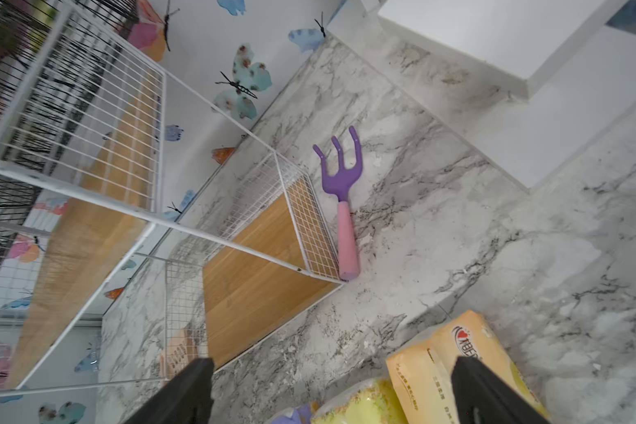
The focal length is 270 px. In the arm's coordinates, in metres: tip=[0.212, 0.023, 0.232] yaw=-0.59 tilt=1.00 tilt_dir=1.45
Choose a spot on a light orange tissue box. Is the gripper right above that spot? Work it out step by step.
Light orange tissue box: at (421, 364)
Where the gripper would land: (461, 354)
Offset right in the picture ≈ -0.022 m
Offset up in the picture ≈ -0.006 m
Picture right, in the arm's axes = (cos(yaw), sin(yaw)) = (cos(-0.59), sin(-0.59)) = (0.831, -0.556)
Picture up, in the arm's axes = (-sin(yaw), cos(yaw)) = (0.556, 0.831)
Move = offset right · picture right + offset up · picture up = -0.022 · (0.831, -0.556) + (-0.006) · (0.556, 0.831) = (-0.022, 0.007) m
Target = tip + move = (0.212, 0.023) + (-0.022, 0.007) = (0.190, 0.030) m
Distance to move = √((-0.022)² + 0.007²) = 0.023 m
Lined up (within 0.02 m)? 0.023 ≥ 0.02, so no
